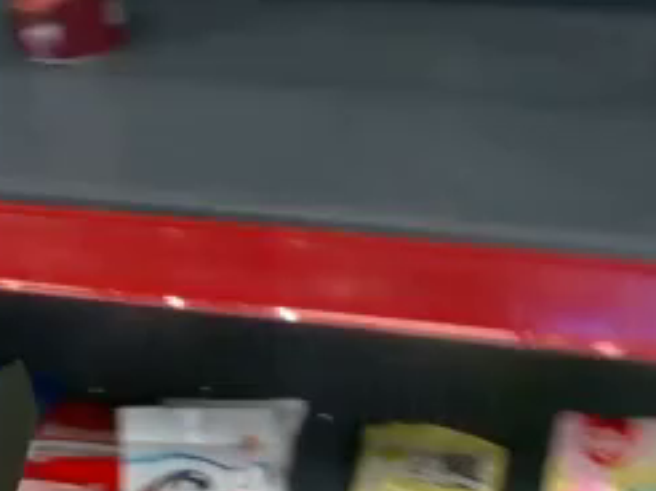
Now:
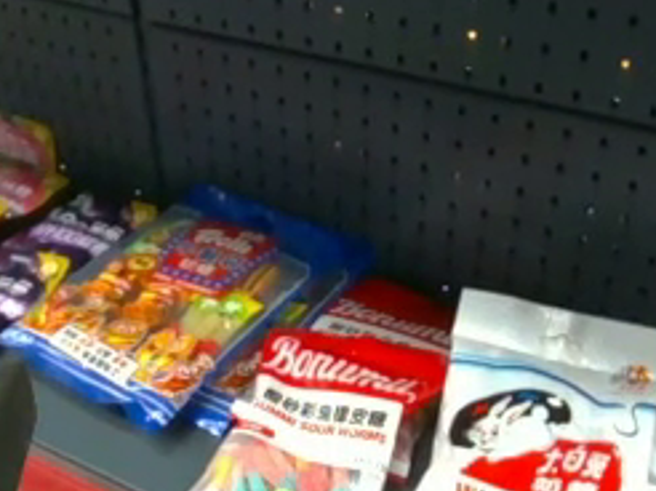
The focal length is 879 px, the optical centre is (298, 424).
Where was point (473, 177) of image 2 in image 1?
[114, 318]
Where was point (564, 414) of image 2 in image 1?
[204, 483]
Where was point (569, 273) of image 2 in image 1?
[201, 369]
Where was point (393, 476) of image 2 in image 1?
out of view
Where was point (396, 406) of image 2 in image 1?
out of view
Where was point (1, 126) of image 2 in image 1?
out of view
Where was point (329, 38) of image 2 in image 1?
out of view
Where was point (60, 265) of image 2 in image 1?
out of view
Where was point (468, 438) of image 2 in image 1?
out of view
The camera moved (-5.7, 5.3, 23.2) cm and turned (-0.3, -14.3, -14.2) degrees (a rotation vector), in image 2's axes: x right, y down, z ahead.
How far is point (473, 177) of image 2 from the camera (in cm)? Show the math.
Match in image 1: (114, 318)
Lens distortion: small
With the camera's turn undone = (114, 318) rotated by (0.3, 14.3, 14.2) degrees = (365, 301)
Disparity in y = 301 − 177 = 124 px
Pixels from centre = 301 − 424 = -123 px
Depth = (focal length × move down − pixels from centre × move ahead) ÷ disparity = (879 × 5.3 − (-123) × 23.2) ÷ 124 = (4658.7 − (-2853.6)) ÷ 124 = 7512.3 ÷ 124 = 60.6 cm
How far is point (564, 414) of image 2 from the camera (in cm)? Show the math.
Match in image 1: (204, 483)
Lens distortion: small
With the camera's turn undone = (204, 483) rotated by (0.3, 14.3, 14.2) degrees = (411, 481)
Disparity in x = 411 − 564 = -153 px
Pixels from centre = 411 − 298 = 113 px
Depth = (focal length × move right − pixels from centre × move ahead) ÷ disparity = (879 × (-5.7) − 113 × 23.2) ÷ (-153) = (-5010.3 − 2621.6) ÷ (-153) = -7631.9 ÷ (-153) = 49.9 cm
